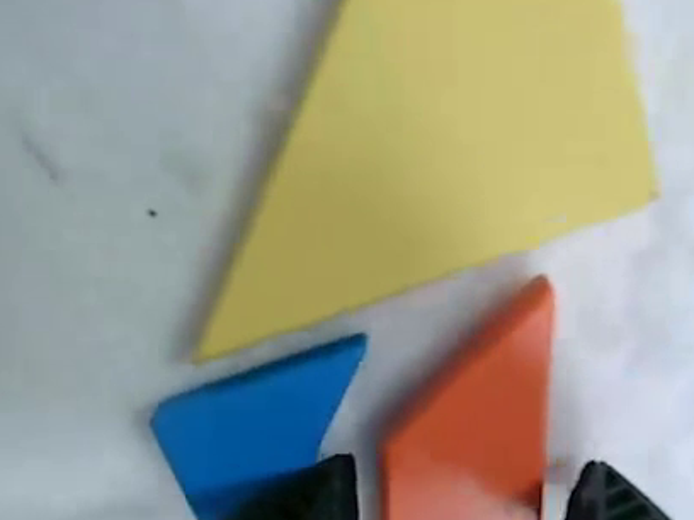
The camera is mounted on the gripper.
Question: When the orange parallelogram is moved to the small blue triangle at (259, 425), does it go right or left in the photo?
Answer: left

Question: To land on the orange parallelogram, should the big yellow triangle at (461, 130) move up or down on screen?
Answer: down

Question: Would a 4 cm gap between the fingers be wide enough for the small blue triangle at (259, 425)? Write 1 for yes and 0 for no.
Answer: 1

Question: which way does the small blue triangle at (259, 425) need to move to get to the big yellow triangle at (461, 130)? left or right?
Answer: right

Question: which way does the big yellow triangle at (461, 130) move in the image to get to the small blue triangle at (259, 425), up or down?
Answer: down

